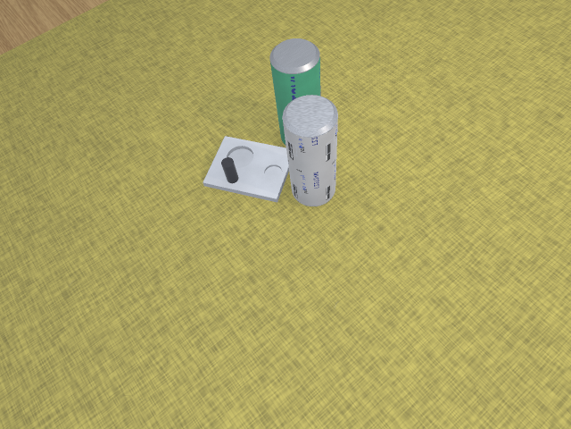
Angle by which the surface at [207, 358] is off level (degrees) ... 0
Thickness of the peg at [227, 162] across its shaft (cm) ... 1.5
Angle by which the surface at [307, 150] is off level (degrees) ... 90
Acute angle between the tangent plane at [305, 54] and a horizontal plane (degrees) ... 0
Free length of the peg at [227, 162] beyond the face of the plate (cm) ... 3.3
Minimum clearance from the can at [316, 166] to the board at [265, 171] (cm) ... 1.1
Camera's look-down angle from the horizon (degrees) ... 60
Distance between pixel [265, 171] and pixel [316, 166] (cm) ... 11.4
